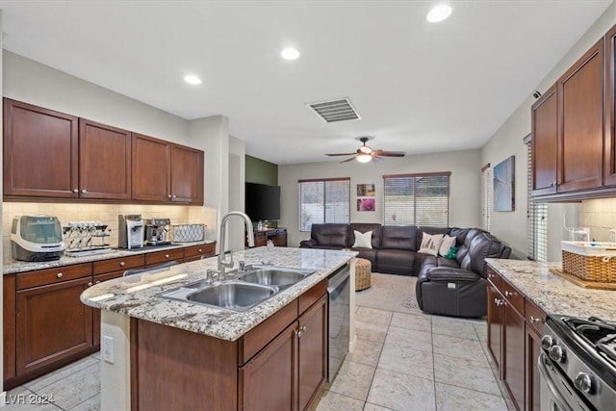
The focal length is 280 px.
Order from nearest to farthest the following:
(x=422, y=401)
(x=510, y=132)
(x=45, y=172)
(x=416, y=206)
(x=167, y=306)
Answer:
(x=167, y=306), (x=422, y=401), (x=45, y=172), (x=510, y=132), (x=416, y=206)

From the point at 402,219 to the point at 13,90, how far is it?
6.55 metres

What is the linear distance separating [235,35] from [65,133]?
5.94ft

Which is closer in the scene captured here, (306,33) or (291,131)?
(306,33)

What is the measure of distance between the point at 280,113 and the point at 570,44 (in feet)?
9.57

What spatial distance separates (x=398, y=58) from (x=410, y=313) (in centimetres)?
291

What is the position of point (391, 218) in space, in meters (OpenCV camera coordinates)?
(2.03, 0.33, 6.74)

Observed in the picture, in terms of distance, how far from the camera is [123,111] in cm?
326

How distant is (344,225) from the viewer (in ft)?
22.5

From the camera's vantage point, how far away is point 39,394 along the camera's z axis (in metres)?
2.00

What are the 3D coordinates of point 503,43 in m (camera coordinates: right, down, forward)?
(1.53, -1.26, 2.16)

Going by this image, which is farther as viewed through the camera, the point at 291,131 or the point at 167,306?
the point at 291,131

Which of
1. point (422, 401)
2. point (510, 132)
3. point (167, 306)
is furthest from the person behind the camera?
point (510, 132)

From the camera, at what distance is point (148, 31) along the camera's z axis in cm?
205

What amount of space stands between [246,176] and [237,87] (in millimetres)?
3489

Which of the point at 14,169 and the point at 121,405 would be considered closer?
the point at 121,405

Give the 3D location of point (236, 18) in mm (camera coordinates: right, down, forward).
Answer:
(-497, -1294, 1918)

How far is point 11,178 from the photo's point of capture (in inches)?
85.0

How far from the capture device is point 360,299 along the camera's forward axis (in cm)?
401

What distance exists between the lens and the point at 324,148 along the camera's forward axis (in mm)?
5840

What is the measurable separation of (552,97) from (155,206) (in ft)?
13.6

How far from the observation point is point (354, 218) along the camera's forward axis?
281 inches

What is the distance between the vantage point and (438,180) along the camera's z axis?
634cm
